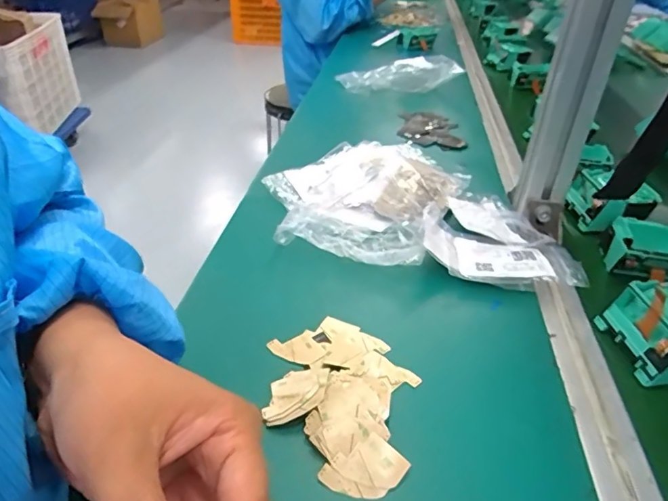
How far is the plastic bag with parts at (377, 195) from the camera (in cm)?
53.6
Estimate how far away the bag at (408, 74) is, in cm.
92.3
